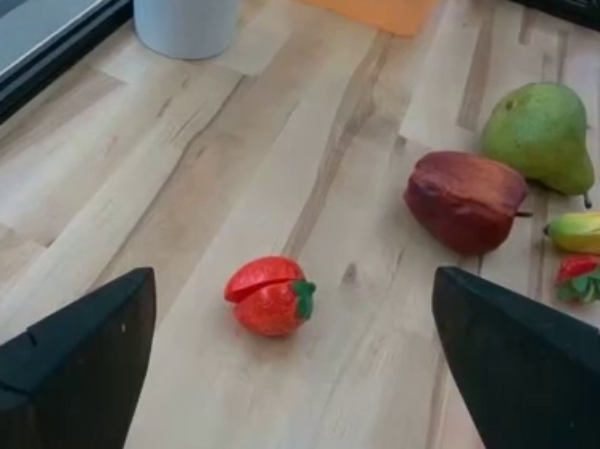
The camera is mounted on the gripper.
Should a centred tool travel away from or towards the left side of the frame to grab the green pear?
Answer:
away from
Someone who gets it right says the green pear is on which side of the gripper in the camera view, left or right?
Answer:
right
